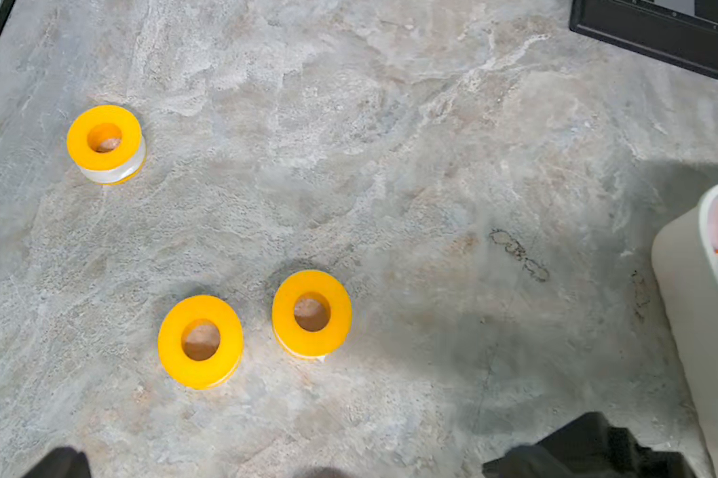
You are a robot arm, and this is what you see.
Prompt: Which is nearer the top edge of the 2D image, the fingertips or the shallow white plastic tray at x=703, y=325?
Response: the shallow white plastic tray at x=703, y=325

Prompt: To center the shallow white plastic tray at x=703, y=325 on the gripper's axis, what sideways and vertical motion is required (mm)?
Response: right by 304; down by 140

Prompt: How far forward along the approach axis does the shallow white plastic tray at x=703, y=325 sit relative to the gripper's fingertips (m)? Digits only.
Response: 0.200

